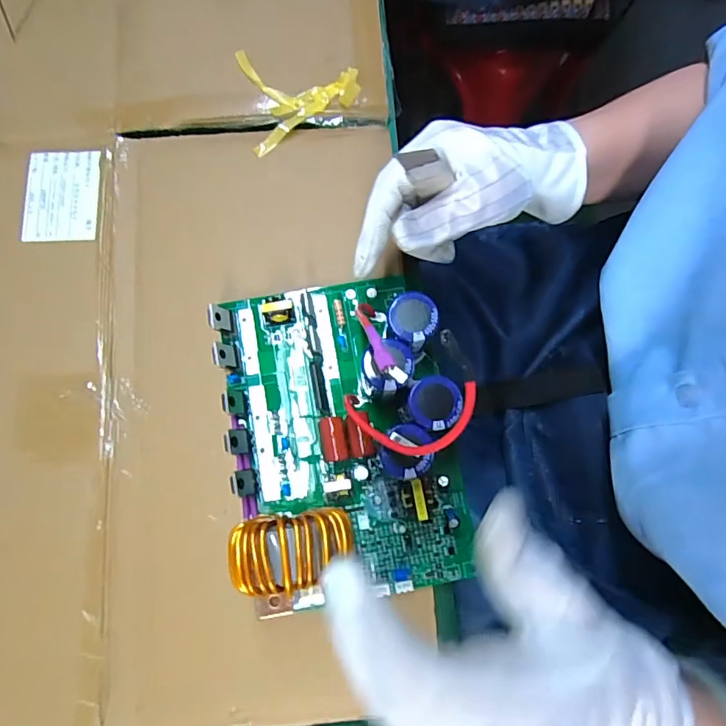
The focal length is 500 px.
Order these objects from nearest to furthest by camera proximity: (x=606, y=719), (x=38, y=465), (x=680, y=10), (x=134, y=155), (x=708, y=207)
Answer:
(x=606, y=719)
(x=708, y=207)
(x=38, y=465)
(x=134, y=155)
(x=680, y=10)

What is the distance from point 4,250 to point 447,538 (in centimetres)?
35.3

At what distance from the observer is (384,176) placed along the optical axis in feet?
0.93

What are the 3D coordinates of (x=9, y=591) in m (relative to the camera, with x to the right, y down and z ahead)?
(-0.216, 0.139, 0.306)

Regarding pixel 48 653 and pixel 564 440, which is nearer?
pixel 48 653

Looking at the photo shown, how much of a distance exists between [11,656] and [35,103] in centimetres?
37.0

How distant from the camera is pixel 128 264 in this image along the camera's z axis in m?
0.34

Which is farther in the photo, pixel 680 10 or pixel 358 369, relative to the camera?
pixel 680 10

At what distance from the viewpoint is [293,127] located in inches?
14.39

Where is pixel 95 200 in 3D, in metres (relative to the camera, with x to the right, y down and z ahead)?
(-0.189, -0.115, 0.353)

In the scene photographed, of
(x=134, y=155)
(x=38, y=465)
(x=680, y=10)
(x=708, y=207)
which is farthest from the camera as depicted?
(x=680, y=10)

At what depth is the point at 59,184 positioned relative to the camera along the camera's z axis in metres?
0.36

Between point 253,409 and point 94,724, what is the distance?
0.662 ft

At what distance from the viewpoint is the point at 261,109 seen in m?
0.37

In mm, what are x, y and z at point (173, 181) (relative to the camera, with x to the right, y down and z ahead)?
(-136, -130, 360)

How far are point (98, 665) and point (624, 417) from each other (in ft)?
1.16

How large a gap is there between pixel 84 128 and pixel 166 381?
0.651 feet

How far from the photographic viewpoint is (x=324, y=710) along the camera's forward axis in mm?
295

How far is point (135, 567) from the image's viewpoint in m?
0.31

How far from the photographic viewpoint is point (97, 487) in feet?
1.04

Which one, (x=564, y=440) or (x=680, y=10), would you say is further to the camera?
(x=680, y=10)

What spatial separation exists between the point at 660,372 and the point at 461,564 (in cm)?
16.9

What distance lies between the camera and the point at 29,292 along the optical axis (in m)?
0.34
